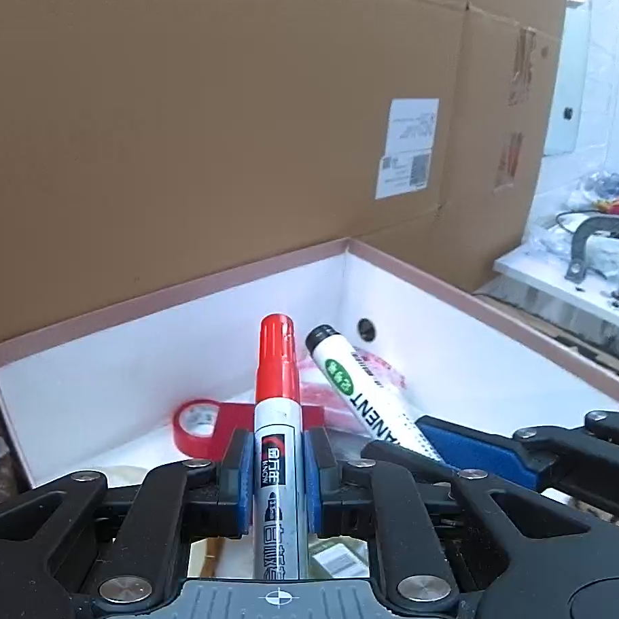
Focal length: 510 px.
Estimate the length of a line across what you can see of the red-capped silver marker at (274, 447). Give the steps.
Real size: about 1.3 cm
Edge pixels: (254, 447), (302, 447)
Size in pixels = 302 - 254 = 48 px
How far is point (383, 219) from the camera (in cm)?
45.7
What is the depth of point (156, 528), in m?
0.08
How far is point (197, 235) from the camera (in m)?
0.33
